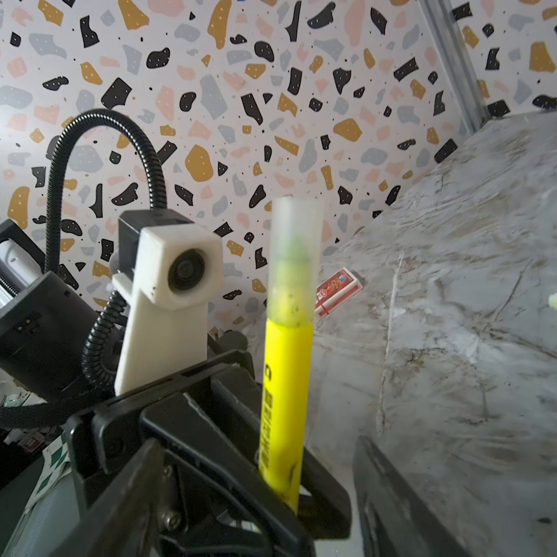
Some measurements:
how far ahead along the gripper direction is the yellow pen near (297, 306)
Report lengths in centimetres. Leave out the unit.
1.9
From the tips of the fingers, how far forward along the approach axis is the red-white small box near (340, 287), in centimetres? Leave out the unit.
39.0
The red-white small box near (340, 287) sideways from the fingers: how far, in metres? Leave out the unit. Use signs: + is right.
0.142
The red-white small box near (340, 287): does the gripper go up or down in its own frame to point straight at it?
down
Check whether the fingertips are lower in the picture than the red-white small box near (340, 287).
yes
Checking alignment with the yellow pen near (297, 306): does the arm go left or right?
right
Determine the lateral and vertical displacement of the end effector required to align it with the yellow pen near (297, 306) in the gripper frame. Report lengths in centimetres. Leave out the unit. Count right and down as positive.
1.3, -3.7
